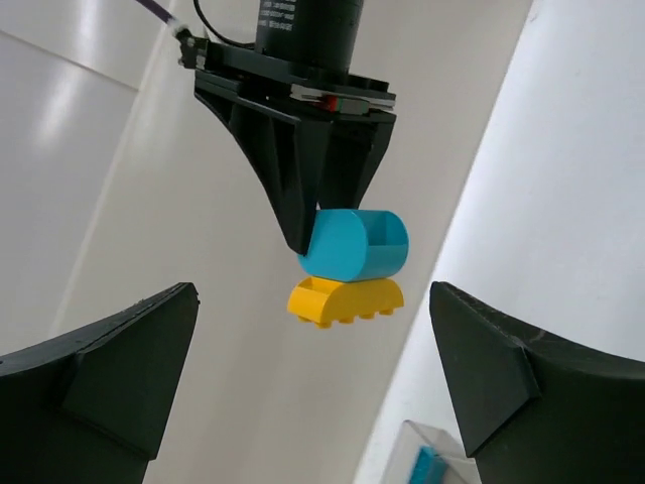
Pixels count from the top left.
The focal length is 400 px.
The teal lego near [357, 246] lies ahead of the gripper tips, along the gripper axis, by 4 centimeters.
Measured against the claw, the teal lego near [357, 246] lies right.
